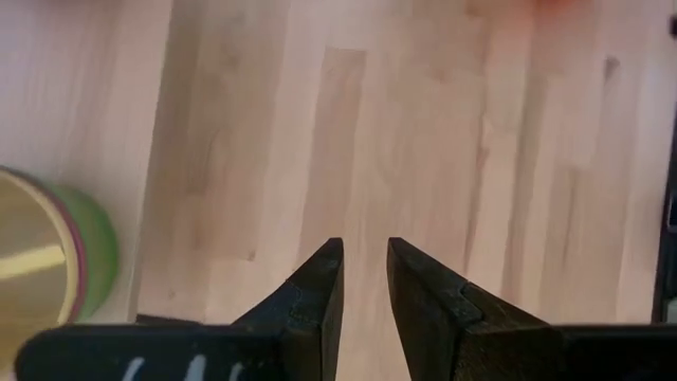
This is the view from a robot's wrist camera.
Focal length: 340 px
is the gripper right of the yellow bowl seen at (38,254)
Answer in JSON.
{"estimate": true}
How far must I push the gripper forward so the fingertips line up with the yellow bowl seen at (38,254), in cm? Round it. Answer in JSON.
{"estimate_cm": 9}
